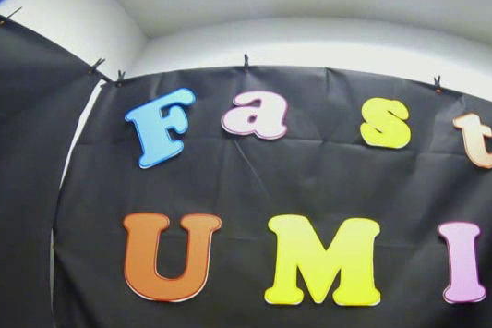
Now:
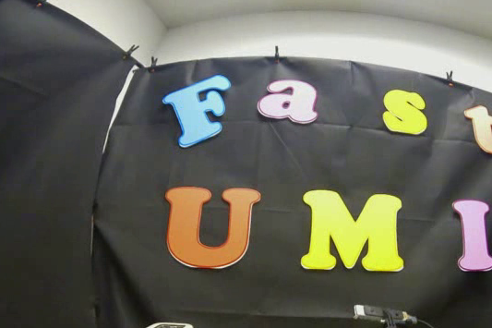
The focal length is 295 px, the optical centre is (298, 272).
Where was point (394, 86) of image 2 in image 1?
[374, 94]
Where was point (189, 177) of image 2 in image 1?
[148, 202]
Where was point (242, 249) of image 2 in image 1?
[201, 280]
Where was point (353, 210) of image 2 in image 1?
[323, 236]
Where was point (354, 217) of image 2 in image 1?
[324, 245]
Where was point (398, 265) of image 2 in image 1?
[374, 298]
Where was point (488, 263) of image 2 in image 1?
[478, 294]
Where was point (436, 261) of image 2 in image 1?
[417, 292]
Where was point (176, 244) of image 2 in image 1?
[133, 275]
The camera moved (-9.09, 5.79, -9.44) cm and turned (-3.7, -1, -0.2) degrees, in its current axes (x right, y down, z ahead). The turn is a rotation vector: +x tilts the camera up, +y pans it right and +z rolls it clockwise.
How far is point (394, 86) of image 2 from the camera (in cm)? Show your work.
Match in image 1: (374, 94)
Lens distortion: too large to triangulate
Estimated depth ≈ 94.1 cm
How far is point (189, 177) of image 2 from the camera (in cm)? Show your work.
Match in image 1: (148, 202)
Lens distortion: too large to triangulate
Estimated depth ≈ 90.5 cm
